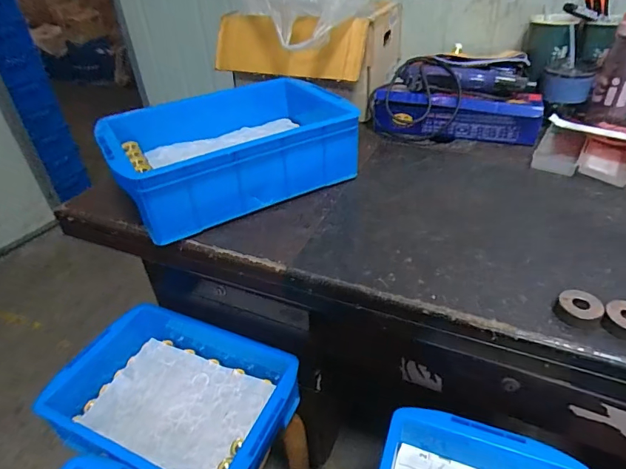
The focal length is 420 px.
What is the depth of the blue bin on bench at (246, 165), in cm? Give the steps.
Edge pixels: (120, 188), (358, 108)
Physical size ≈ 40.5 cm
Size in the image = sqrt((358 - 120)^2 + (188 - 108)^2) = 251 px
Depth = focal length * physical size / size in the image = 420 * 40.5 / 251 = 67.8 cm
